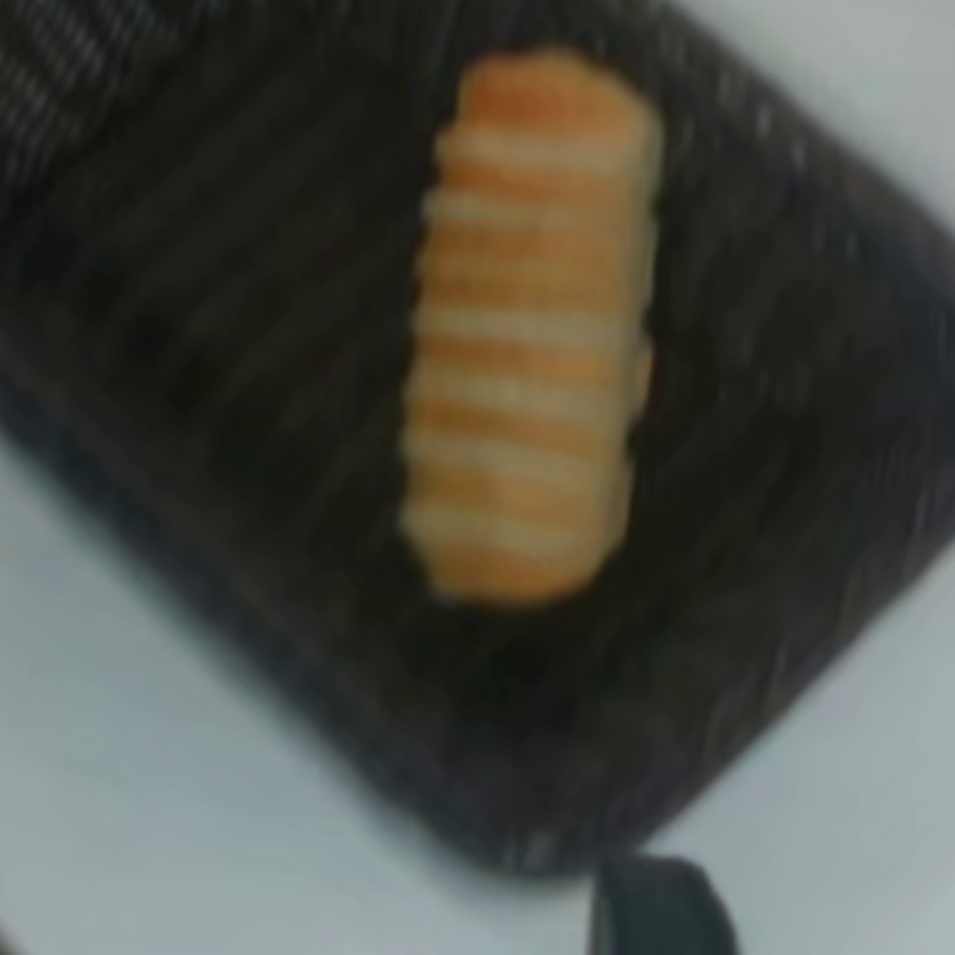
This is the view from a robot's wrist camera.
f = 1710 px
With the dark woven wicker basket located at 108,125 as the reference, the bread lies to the right in the picture.
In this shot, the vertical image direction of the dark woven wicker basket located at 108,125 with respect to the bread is up.
